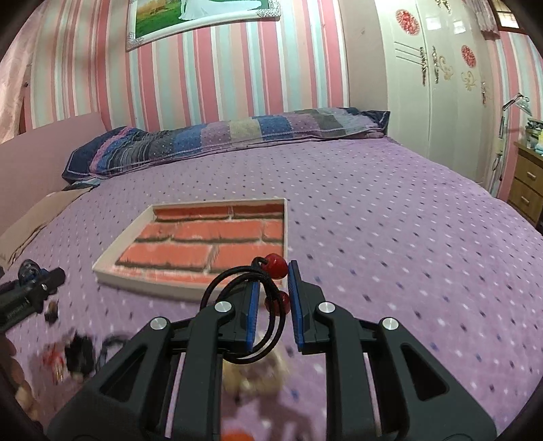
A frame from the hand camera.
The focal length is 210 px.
Determine the distance from pixel x=260, y=238 to pixel x=221, y=303. (Unit: cm) Roughly is fine.
30 cm
From where this photo was taken, how far away is pixel x=126, y=275, in cm? Roughly is fine.
26 cm
Compute the depth of pixel x=260, y=238 in camera coordinates. (Unit: cm) Roughly is fine.
37 cm
From where this photo was taken, how far away is pixel x=97, y=170, in cm? Roughly is fine.
100 cm
I need to know which of pixel x=117, y=106 and pixel x=221, y=303 is farther from the camera.
Pixel x=117, y=106
Depth estimate for pixel x=284, y=42, please. (Unit: cm) Roughly is fine.
128 cm
Checking: how far is pixel x=309, y=87 from my camera right now, in cm? Roughly is fine.
150 cm
